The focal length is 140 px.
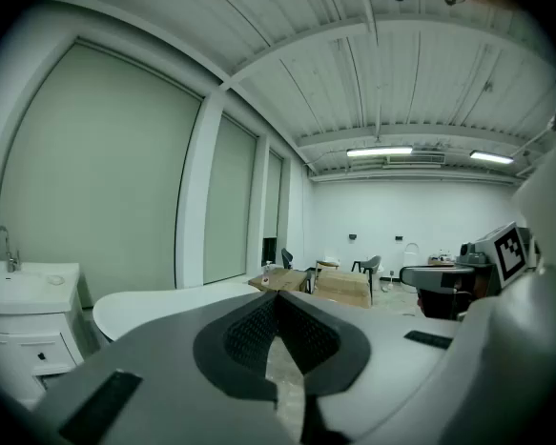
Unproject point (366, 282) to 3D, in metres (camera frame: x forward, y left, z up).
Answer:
(1.368, -0.958, -0.652)

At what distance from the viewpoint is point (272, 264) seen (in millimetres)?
2831

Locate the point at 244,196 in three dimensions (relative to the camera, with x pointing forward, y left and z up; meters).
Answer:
(2.063, 0.489, 0.378)

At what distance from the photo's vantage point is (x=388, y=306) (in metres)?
1.864

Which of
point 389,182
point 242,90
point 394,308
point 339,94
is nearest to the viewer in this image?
point 242,90

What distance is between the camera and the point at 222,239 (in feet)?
5.747

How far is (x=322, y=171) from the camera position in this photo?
4131 mm

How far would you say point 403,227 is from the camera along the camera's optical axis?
2.975m

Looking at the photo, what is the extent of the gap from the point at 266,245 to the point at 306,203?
1.553 meters

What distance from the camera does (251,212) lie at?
213.6cm

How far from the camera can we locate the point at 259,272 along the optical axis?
2.116 m

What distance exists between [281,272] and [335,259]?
2.105m

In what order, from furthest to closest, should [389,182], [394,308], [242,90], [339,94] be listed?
[389,182], [394,308], [339,94], [242,90]

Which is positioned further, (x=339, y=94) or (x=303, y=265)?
(x=303, y=265)

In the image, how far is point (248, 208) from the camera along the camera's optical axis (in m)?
2.135

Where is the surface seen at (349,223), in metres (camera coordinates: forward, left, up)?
(3.638, -1.906, -0.031)

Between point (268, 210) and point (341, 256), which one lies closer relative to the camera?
point (268, 210)

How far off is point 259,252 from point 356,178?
331.0 centimetres

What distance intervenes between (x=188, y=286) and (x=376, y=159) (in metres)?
4.242

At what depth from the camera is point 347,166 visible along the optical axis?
366.6 cm

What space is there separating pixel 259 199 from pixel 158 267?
1519 millimetres

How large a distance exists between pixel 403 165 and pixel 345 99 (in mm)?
2171

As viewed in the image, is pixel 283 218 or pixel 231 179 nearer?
pixel 231 179
